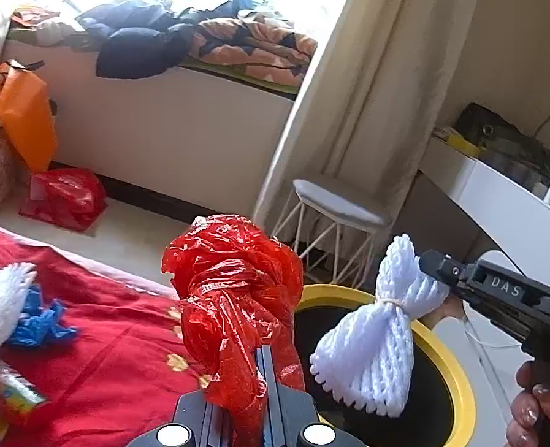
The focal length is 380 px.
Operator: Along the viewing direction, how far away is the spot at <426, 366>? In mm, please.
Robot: The depth is 447 millimetres.
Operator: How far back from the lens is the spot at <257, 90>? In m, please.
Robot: Its depth is about 1.388 metres.
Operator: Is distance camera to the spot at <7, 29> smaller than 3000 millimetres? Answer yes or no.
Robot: Yes
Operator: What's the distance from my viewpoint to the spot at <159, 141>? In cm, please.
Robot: 148.8 centimetres from the camera.
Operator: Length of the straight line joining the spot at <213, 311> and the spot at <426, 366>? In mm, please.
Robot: Somewhere around 431 millimetres.
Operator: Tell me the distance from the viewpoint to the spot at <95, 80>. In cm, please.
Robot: Close to 138.1 centimetres.
